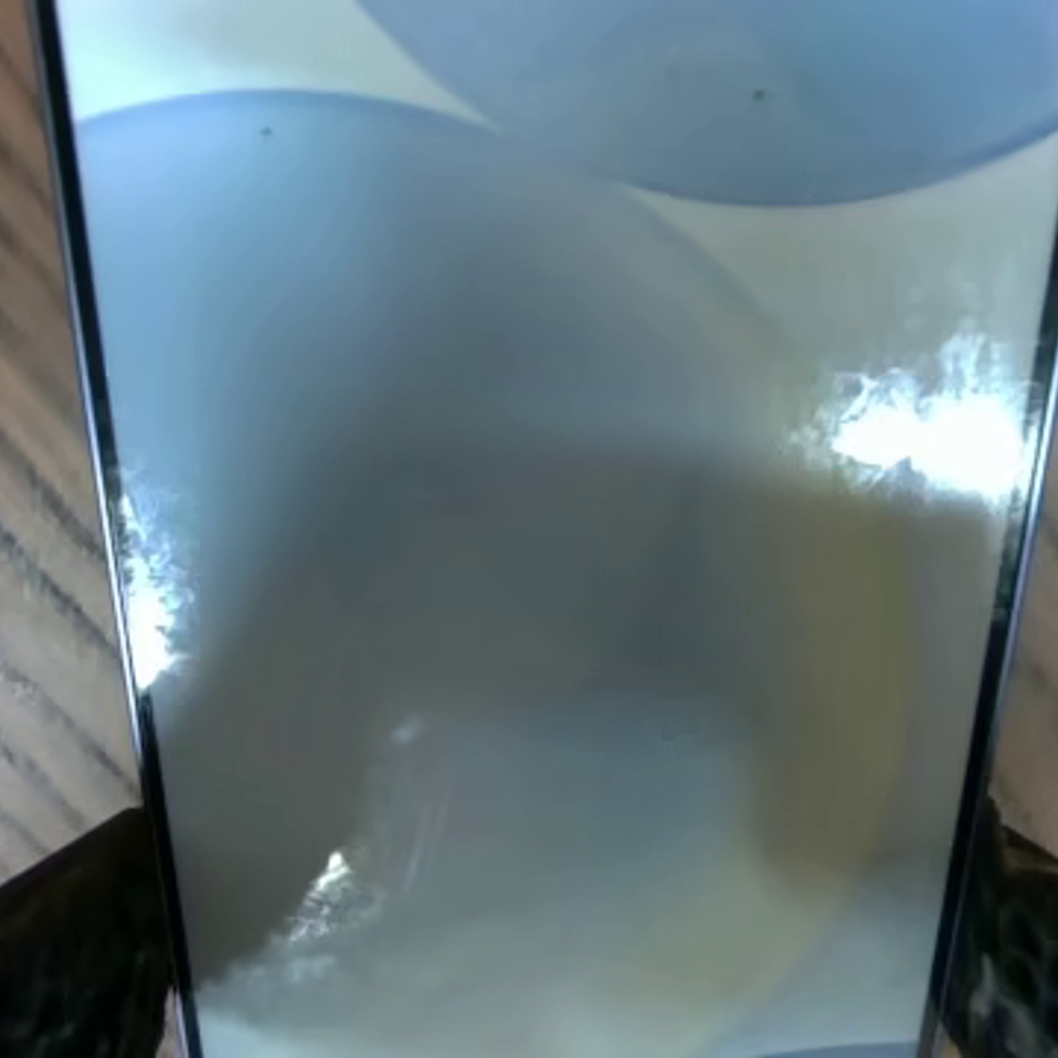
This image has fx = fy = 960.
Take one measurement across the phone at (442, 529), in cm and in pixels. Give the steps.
Real size ~ 7.5 cm
Endpoints: (110, 529), (1030, 529)
Size in pixels = 1030 - 110 = 920 px
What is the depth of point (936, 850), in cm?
8.7
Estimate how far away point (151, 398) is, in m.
0.07
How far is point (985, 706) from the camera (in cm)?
8.3
